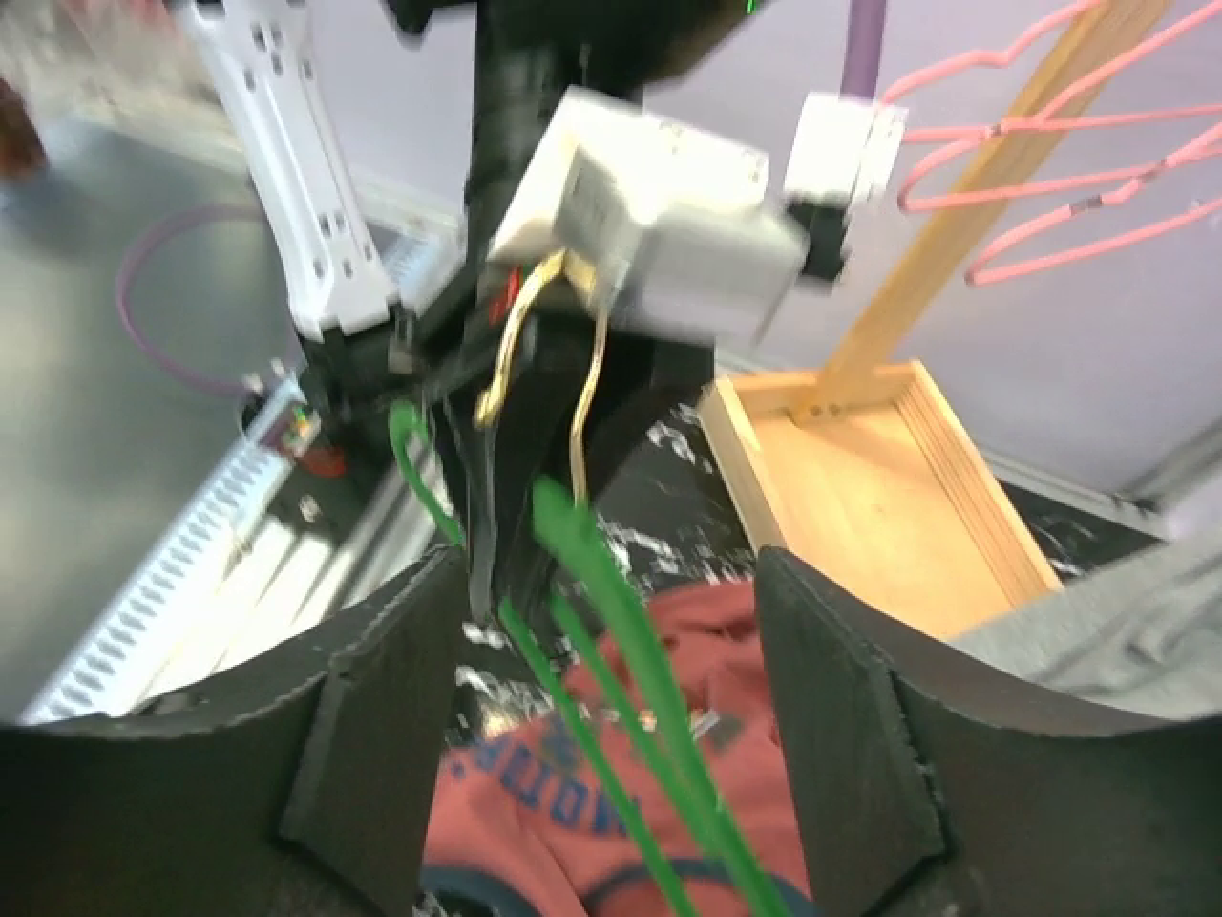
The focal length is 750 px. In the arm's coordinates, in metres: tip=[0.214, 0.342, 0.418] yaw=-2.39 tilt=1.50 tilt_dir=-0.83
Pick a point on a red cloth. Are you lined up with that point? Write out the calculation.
Red cloth: pixel (524, 816)
Where the gripper would land if lowered vertically: (470, 849)
Gap right in the picture ~ 0.032 m
Gap up in the picture ~ 0.022 m
Picture right, in the arm's axes = (cos(yaw), sin(yaw)) = (cos(-2.39), sin(-2.39)) = (-0.731, -0.683)
Picture up, in the arm's axes = (-sin(yaw), cos(yaw)) = (0.683, -0.731)
Move = gap right * picture right + gap up * picture up = 0.032 * (-0.731, -0.683) + 0.022 * (0.683, -0.731) = (-0.008, -0.038) m
New position = tip + move = (0.214, 0.342) + (-0.008, -0.038) = (0.206, 0.304) m
Distance to move = sqrt((-0.008)**2 + (-0.038)**2) = 0.039 m
Lined up (within 0.02 m)? 0.039 >= 0.02, so no
